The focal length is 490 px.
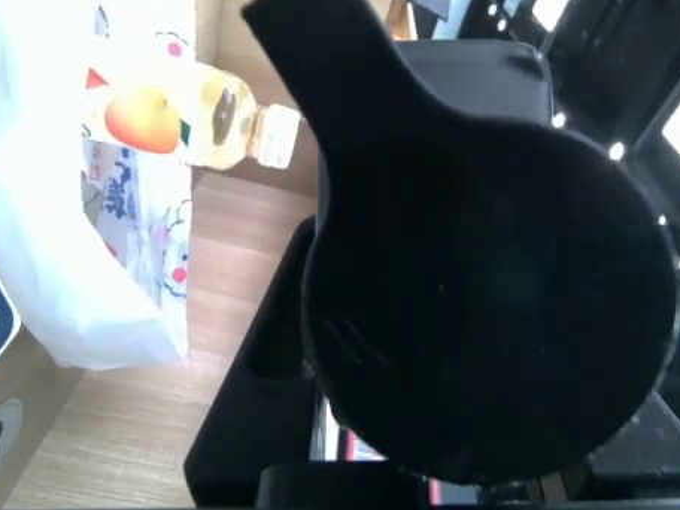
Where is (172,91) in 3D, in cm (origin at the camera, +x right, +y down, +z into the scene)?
(-9.6, -9.4, 28.5)

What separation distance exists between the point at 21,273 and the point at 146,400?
0.263 metres

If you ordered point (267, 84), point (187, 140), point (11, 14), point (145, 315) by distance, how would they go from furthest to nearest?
point (267, 84) > point (145, 315) > point (187, 140) > point (11, 14)

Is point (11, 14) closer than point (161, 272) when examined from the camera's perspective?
Yes

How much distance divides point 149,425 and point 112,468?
2.03 inches

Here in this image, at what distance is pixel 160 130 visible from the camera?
28.9 cm

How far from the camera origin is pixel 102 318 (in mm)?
357

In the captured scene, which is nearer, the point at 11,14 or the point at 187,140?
the point at 11,14

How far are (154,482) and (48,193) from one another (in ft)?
1.031

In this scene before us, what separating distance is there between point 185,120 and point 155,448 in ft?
1.133

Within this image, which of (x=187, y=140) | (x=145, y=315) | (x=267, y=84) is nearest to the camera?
(x=187, y=140)

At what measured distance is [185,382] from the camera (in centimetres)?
54.7

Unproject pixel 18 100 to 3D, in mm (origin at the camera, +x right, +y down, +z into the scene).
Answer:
(-154, -74, 239)

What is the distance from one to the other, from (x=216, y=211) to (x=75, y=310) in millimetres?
474

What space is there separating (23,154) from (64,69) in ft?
0.168

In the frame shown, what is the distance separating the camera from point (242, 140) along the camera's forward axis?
0.987ft

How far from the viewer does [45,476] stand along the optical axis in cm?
43.9

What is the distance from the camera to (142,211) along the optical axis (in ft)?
1.453

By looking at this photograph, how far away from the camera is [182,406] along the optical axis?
0.525 metres

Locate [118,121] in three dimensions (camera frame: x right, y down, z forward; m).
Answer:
(-0.128, -0.077, 0.287)

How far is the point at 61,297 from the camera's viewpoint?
0.319 metres

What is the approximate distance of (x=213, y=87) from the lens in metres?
0.290
